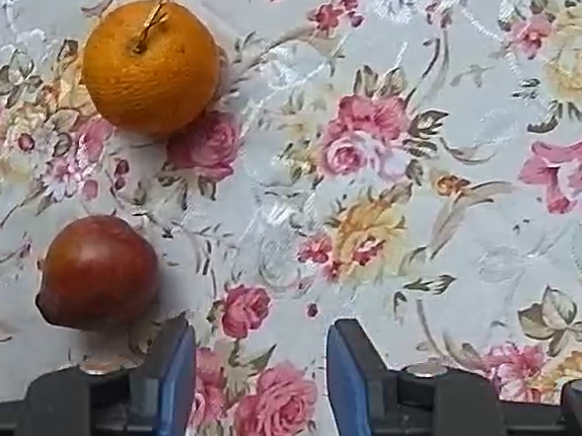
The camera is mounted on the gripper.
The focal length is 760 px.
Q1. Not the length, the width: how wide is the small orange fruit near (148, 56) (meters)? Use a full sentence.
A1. The real width of the small orange fruit near (148, 56) is roughly 0.043m.

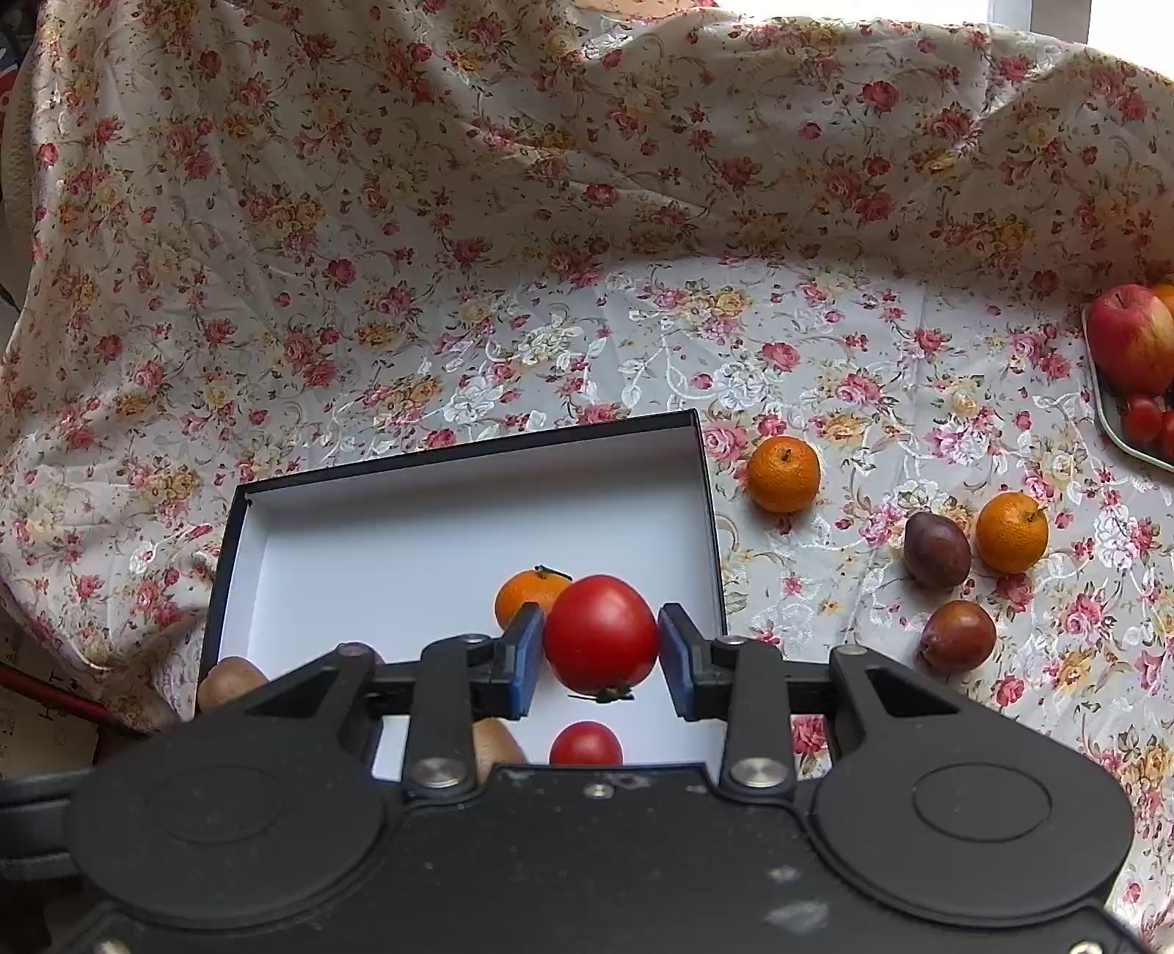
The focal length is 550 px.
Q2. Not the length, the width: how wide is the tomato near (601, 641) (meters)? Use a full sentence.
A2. The real width of the tomato near (601, 641) is roughly 0.027m.

